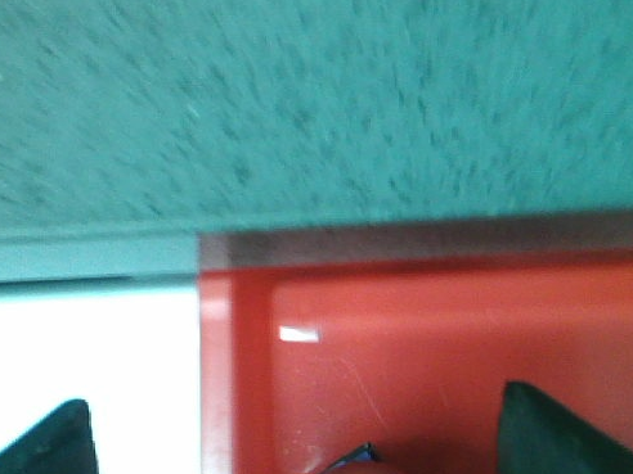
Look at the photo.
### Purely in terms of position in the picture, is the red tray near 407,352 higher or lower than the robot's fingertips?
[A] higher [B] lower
A

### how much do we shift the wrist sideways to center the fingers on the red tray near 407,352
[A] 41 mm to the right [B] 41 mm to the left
A

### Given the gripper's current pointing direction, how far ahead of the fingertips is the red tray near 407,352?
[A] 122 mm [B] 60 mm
A

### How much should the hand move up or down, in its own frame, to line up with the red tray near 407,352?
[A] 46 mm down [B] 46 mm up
A

